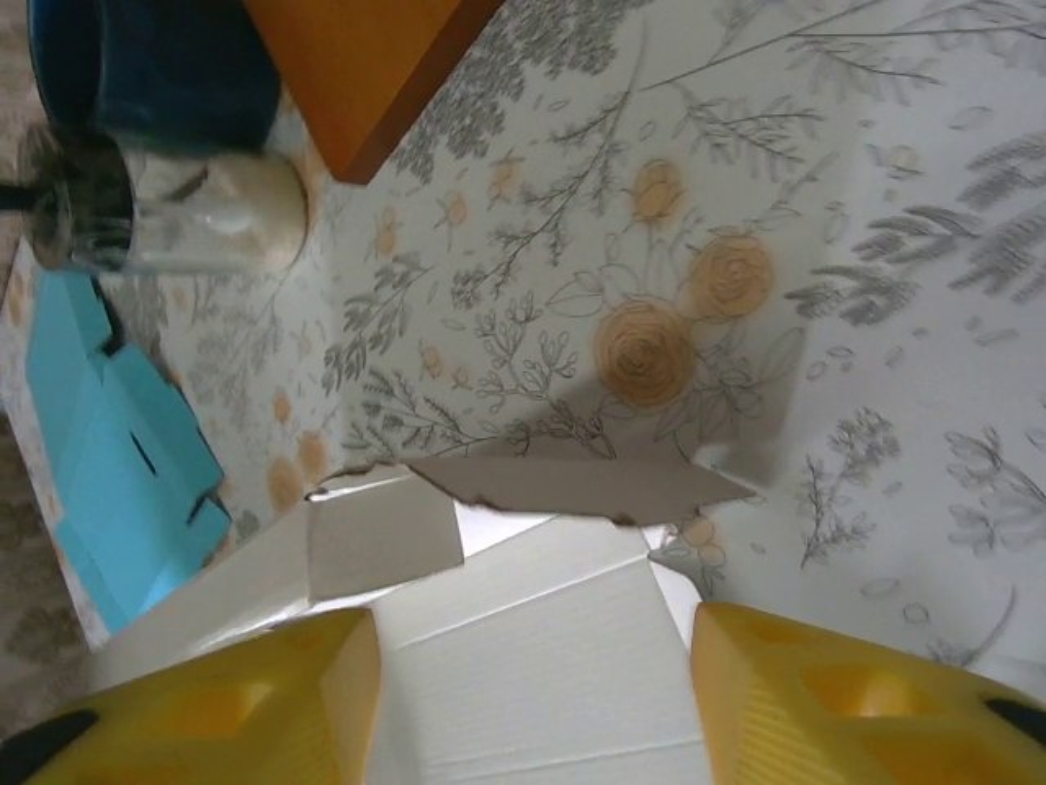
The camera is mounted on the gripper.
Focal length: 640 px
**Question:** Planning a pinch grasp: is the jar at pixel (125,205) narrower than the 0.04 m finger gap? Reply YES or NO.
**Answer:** NO

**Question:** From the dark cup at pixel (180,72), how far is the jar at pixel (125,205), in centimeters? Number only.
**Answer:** 7.3

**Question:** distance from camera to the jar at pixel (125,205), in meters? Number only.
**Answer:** 0.265

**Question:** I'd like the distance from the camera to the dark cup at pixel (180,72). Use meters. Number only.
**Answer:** 0.291

